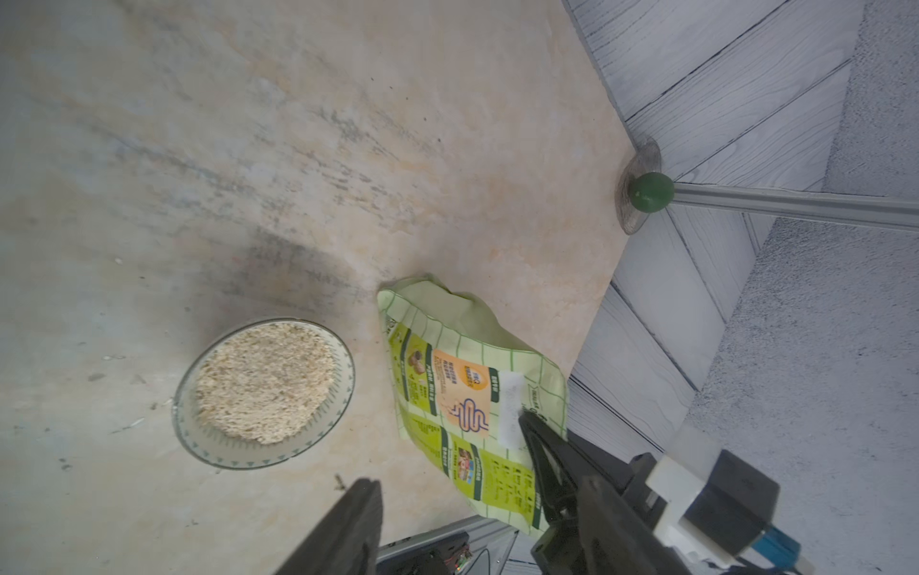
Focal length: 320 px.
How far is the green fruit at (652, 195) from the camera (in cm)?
55.8
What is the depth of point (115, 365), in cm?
22.2
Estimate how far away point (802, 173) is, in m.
0.514
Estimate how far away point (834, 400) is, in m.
0.508
